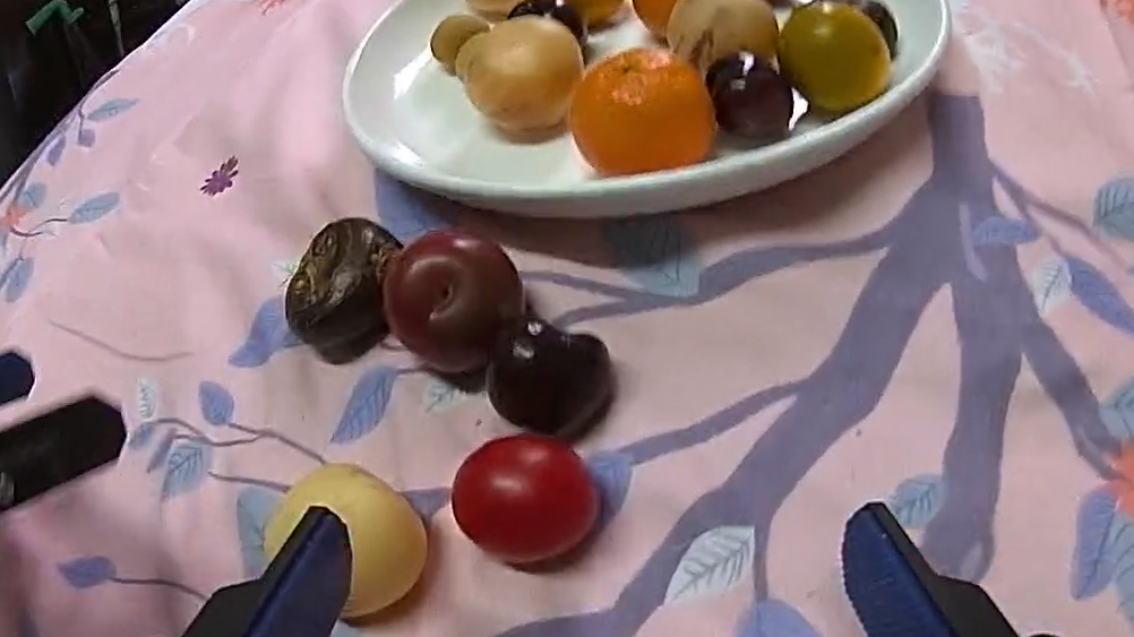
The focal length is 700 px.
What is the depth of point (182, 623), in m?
0.16
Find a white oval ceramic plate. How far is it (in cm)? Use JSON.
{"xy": [430, 144], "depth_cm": 26.7}
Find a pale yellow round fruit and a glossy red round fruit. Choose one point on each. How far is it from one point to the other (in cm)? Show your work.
Pale yellow round fruit: pixel (386, 541), depth: about 14.1 cm
Glossy red round fruit: pixel (526, 500), depth: about 14.6 cm
Offset across the image: about 3.2 cm
Depth offset = 14.6 - 14.1 = 0.5 cm
Total distance = sqrt(offset across the image^2 + depth offset^2) = sqrt(3.2^2 + 0.5^2) = 3.2 cm
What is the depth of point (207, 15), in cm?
49.0
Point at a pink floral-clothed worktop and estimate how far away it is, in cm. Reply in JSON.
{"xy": [1120, 223], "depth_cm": 18.2}
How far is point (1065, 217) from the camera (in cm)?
18.9
